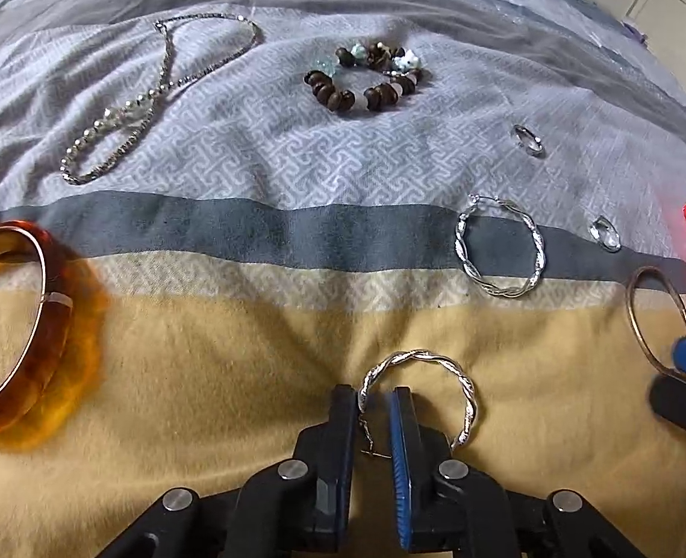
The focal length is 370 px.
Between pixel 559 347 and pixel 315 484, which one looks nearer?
pixel 315 484

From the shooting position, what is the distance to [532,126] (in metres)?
0.188

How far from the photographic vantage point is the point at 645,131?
255 millimetres

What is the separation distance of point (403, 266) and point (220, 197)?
0.066m

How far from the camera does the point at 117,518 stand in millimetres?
65

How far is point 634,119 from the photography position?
260 mm

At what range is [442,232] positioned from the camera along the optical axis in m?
0.130

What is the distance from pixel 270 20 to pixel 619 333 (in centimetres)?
26.0

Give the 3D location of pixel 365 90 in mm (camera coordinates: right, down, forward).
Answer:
(10, -91, 162)

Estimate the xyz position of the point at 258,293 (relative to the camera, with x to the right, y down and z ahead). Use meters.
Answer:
(-0.025, 0.004, 0.107)

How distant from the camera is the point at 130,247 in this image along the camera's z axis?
0.107 meters

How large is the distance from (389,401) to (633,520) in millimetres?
113

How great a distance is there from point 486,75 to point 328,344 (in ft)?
0.694

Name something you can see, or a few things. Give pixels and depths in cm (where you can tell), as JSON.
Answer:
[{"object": "dark bead bracelet", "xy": [365, 79]}, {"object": "thin bronze bangle", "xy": [657, 314]}, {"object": "amber bangle", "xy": [1, 331]}, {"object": "twisted silver hoop", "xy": [425, 392]}, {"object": "bedspread", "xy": [218, 349], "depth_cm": 9.6}, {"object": "silver bead necklace", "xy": [162, 91]}]

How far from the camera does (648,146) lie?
0.780 feet

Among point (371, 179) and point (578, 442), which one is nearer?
point (578, 442)

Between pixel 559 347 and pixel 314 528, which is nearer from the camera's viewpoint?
pixel 314 528

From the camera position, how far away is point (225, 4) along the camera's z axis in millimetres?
201
